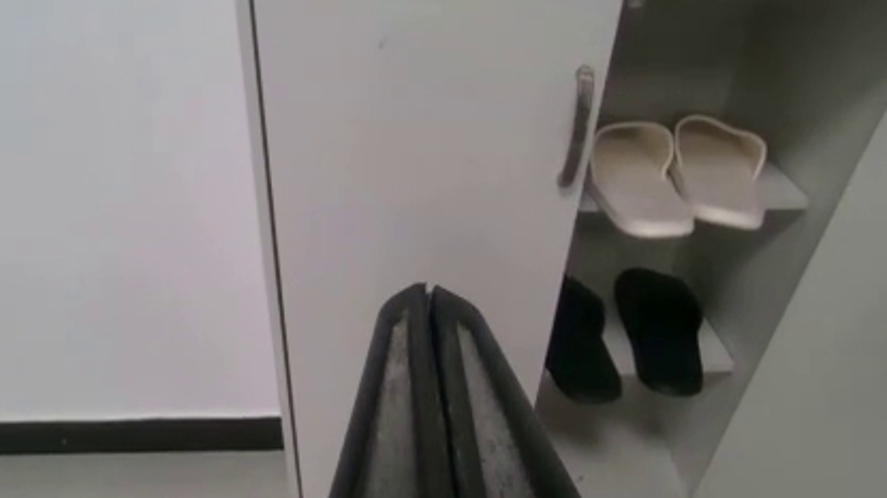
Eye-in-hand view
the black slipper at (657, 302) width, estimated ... 7.4 cm
